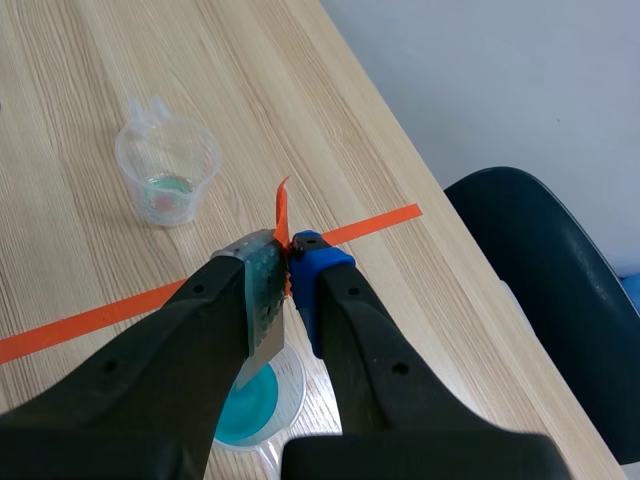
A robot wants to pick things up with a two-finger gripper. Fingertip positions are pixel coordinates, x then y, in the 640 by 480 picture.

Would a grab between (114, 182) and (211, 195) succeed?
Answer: Yes

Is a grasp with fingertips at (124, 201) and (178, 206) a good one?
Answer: No

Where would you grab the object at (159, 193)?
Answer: [[161, 229], [172, 184]]

